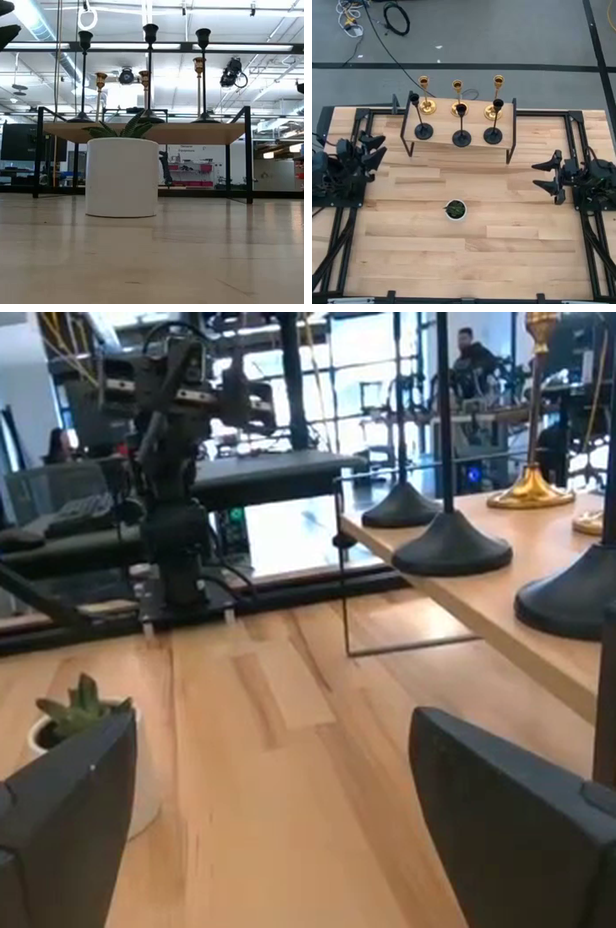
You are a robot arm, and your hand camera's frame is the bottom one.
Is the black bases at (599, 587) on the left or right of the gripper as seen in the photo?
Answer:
right
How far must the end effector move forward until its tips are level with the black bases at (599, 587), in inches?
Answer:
around 4.9 inches
